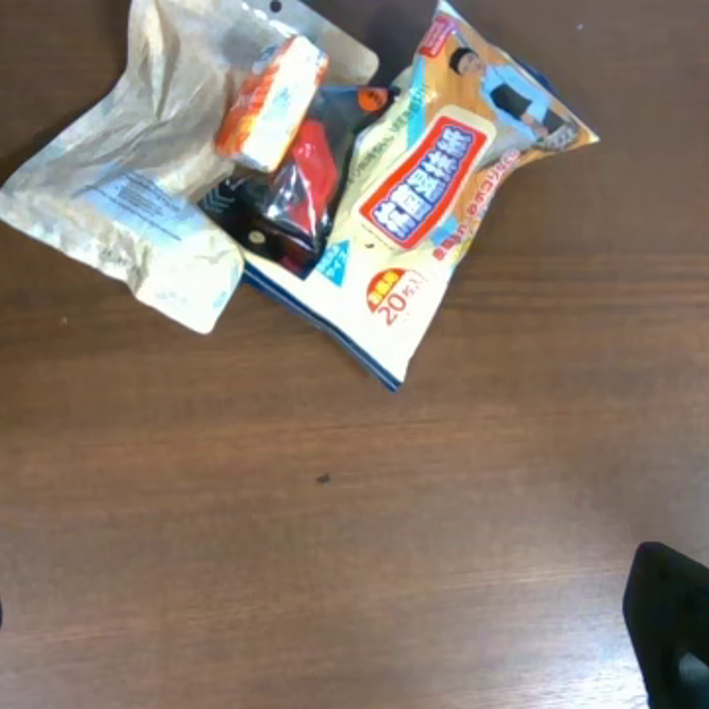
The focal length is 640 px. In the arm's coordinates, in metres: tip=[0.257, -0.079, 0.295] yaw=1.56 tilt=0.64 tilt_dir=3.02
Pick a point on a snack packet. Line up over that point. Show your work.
Snack packet: pixel (475, 121)
Spot straight below the gripper: (276, 496)
Gap right in the image: about 0.115 m
Gap up in the image: about 0.223 m
Image right, in the arm's axes = (cos(yaw), sin(yaw)) = (cos(1.56), sin(1.56)) = (0.011, 1.000)
Image up, in the arm's axes = (-sin(yaw), cos(yaw)) = (-1.000, 0.011)
Move = gap right * image right + gap up * image up = 0.115 * (0.011, 1.000) + 0.223 * (-1.000, 0.011) = (-0.222, 0.117) m
New position = tip + move = (0.257, -0.079) + (-0.222, 0.117) = (0.035, 0.038) m
Distance to move = sqrt((-0.222)^2 + 0.117^2) = 0.251 m
Lined up already (within 0.02 m)? 0.251 >= 0.02, so no
